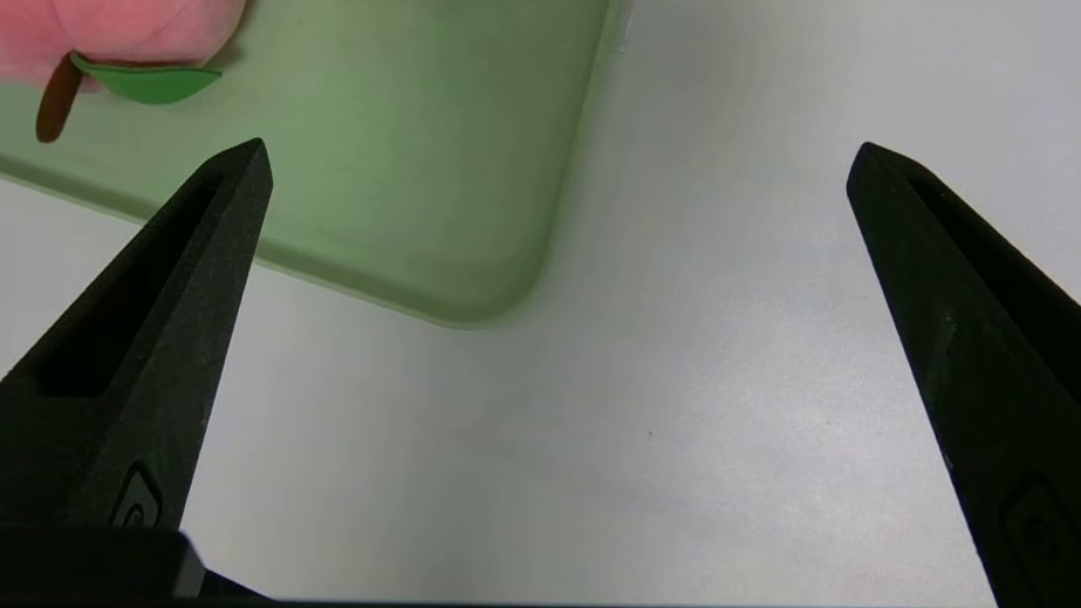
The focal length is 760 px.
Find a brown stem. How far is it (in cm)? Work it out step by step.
Location: (60, 89)
Edge pixels: (41, 142), (71, 61)
Apparent size = sqrt((71 - 41)^2 + (142 - 61)^2) = 86 px
Real size: about 3.2 cm
Distance = focal length * real size / apparent size = 760 * 3.2 / 86 = 28.3 cm
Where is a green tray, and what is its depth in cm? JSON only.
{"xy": [409, 93], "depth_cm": 28.7}
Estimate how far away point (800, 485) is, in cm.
25.4
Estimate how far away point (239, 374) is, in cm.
31.5
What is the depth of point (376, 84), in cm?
29.1
